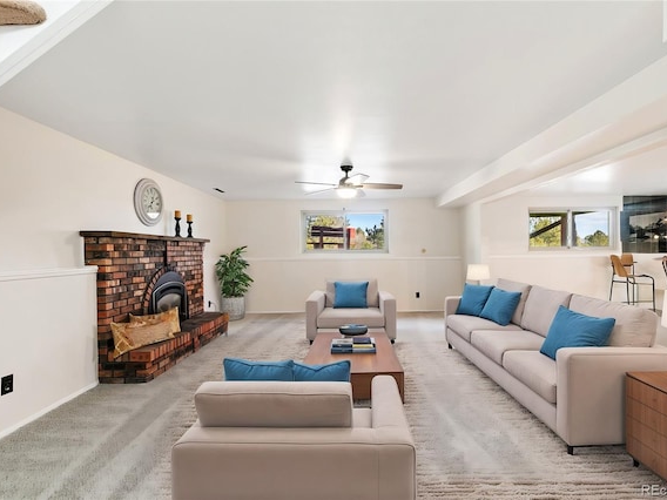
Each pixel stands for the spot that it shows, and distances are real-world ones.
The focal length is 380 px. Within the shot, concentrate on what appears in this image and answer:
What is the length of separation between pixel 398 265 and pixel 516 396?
4.74 m

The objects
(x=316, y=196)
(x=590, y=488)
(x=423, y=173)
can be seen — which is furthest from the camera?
(x=316, y=196)

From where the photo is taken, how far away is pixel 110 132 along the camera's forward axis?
10.9ft

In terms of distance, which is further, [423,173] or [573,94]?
[423,173]

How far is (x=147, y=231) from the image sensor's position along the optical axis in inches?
188

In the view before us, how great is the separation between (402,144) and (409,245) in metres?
4.16

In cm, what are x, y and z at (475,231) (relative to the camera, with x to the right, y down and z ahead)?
(254, -33, 675)

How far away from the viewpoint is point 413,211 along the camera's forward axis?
7.63m

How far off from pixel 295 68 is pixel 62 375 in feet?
10.4

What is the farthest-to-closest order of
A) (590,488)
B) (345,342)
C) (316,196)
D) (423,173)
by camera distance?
1. (316,196)
2. (423,173)
3. (345,342)
4. (590,488)

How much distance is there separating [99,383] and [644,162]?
21.5ft

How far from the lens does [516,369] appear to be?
9.56 ft

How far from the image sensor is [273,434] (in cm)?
156

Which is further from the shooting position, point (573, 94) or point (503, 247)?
point (503, 247)

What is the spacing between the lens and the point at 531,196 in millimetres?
7279

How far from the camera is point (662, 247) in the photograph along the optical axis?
7.54 meters

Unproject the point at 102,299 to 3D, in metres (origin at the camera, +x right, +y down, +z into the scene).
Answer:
(-2.22, 0.48, 3.70)

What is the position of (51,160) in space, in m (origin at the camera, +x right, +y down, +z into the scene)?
(-2.37, -0.75, 3.24)

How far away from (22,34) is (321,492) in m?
2.04

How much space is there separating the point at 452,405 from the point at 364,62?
8.60ft

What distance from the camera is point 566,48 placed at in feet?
6.35

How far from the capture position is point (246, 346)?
500cm

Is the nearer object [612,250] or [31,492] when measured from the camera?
[31,492]
